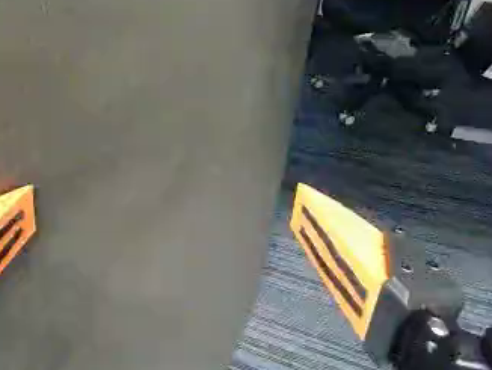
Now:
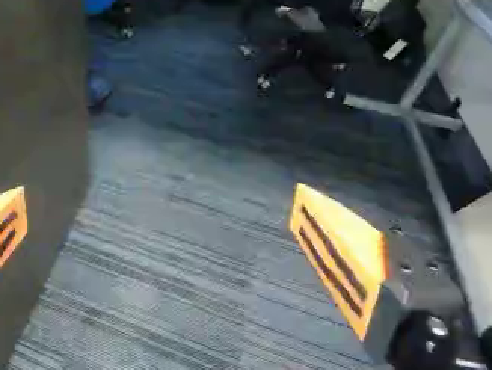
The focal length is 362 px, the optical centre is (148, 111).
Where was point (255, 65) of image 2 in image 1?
[333, 99]
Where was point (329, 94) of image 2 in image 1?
[431, 127]
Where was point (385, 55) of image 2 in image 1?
[484, 74]
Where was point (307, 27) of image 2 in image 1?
[393, 53]
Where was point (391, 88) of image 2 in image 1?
out of view
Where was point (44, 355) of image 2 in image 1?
out of view
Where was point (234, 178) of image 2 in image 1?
hidden
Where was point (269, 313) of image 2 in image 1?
out of view
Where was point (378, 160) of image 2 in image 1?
out of view
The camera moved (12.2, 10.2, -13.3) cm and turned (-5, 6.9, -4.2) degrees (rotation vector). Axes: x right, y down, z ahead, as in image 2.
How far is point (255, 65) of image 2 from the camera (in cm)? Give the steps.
In image 1: (333, 99)
Lens distortion: small
With the camera's turn undone = (333, 99) rotated by (5, -6.9, 4.2) degrees = (283, 80)
Parallax in x = 283 - 255 = 28 px
Pixels from centre = 283 - 148 = 135 px
Depth = (focal length * move right - pixels from centre * move ahead) / parallax = (362 * 12.2 - 135 * (-13.3)) / 28 = (4416.4 - (-1795.5)) / 28 = 6211.9 / 28 = 221.9 cm
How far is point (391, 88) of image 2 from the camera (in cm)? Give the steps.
In image 1: out of view, so can't triangulate
Estimated depth ~ 211.5 cm
